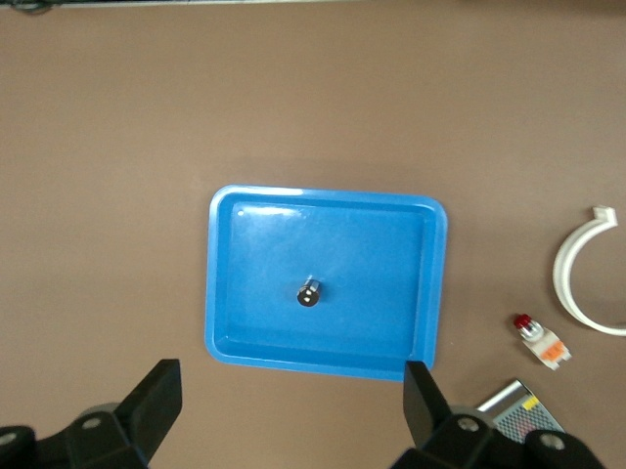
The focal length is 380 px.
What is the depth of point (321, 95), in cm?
54.8
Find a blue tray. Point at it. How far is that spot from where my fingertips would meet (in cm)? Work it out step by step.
Where the fingertips would meet: pixel (292, 381), depth ≈ 16.4 cm
Blue tray: pixel (236, 332), depth ≈ 58.4 cm
Forward = object depth − fingertip depth = 58.4 − 16.4 = 42.0 cm
Right of the fingertips ≈ -11.3 cm
Down from the fingertips ≈ 8.3 cm
Straight-line distance = √(forward² + right² + down²) = √(42.0² + (-11.3)² + 8.3²) = 44.3 cm
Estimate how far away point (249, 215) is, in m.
0.57
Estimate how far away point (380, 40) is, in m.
0.54
